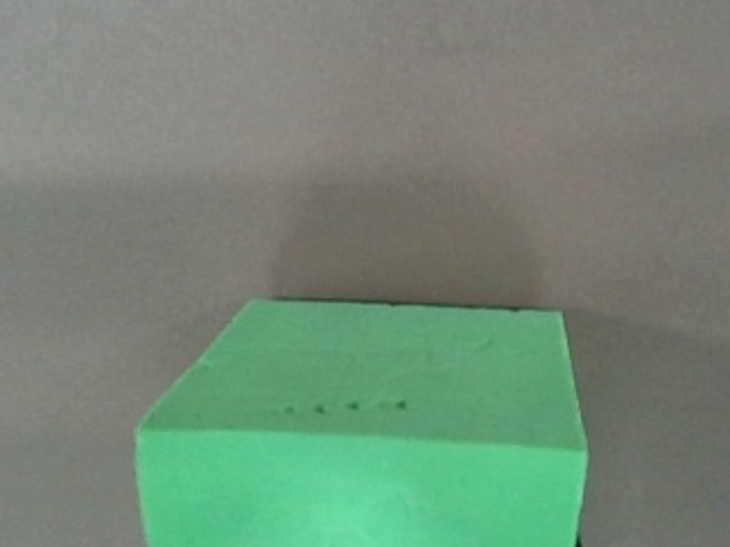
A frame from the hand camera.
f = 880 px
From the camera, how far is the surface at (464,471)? 0.117 m
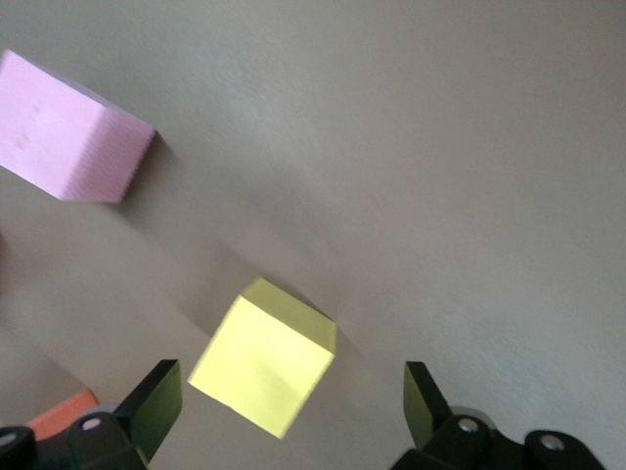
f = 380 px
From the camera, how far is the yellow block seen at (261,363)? 0.213 m
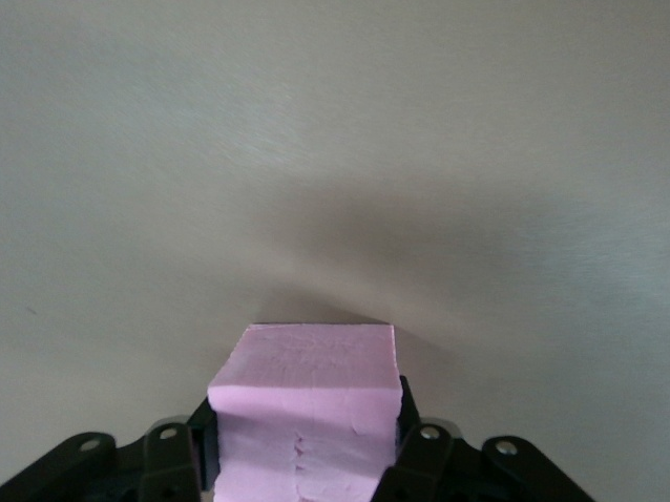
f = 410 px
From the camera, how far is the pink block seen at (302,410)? 0.126 m
